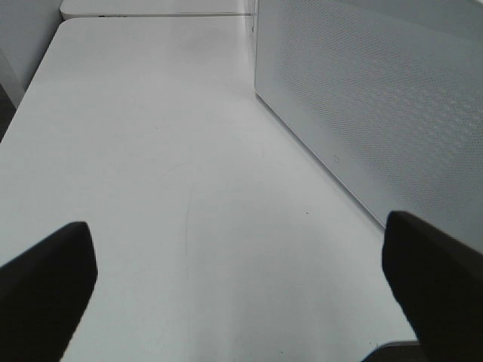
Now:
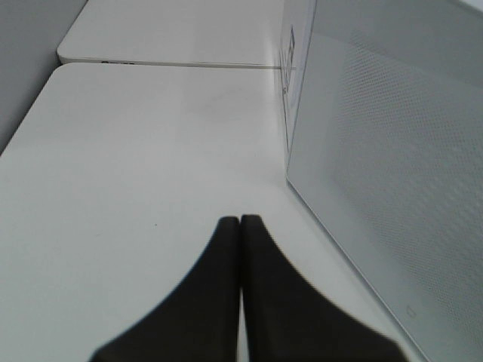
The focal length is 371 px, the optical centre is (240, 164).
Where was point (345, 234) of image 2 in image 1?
[296, 121]
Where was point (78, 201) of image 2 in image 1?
[95, 116]
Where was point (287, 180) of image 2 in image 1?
[256, 93]
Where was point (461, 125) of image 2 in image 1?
[346, 12]
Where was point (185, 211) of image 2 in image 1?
[178, 119]
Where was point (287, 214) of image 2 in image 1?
[255, 117]
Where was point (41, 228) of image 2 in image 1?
[70, 134]
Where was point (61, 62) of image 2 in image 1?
[64, 19]
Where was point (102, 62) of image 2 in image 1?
[99, 16]
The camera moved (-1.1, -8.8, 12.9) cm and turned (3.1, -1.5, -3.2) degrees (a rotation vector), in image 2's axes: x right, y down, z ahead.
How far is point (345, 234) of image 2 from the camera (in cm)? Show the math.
Match in image 1: (296, 121)
Lens distortion: small
Without the rotation = (296, 121) rotated by (-3.1, 1.5, 3.2) degrees = (307, 145)
Shift in y = 145 - 234 = -89 px
Pixels from centre = 145 - 164 = -19 px
Depth = (focal length * move down - pixels from centre * move ahead) / shift = (371 * (-8.8) - (-19) * 12.9) / (-89) = (-3264.8 - (-245.1)) / (-89) = -3019.7 / (-89) = 33.9 cm
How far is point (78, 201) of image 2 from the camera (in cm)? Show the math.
Match in image 1: (95, 116)
Lens distortion: small
Without the rotation = (95, 116) rotated by (-3.1, 1.5, 3.2) degrees = (109, 129)
Shift in y = 129 - 201 = -72 px
Pixels from centre = 129 - 164 = -35 px
Depth = (focal length * move down - pixels from centre * move ahead) / shift = (371 * (-8.8) - (-35) * 12.9) / (-72) = (-3264.8 - (-451.5)) / (-72) = -2813.3 / (-72) = 39.1 cm
